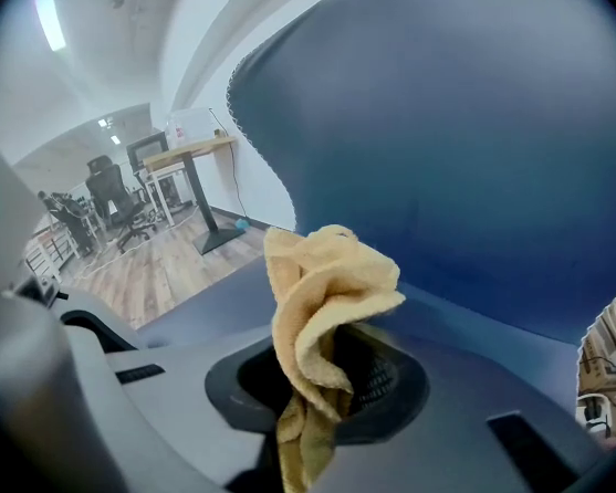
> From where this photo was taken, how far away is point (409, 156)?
That's 10 cm.
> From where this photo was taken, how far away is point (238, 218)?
That's 143 cm.
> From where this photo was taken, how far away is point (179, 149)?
That's 73 cm.
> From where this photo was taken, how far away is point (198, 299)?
That's 18 cm.
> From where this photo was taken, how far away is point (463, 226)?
That's 9 cm.
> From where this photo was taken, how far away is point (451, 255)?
That's 10 cm.
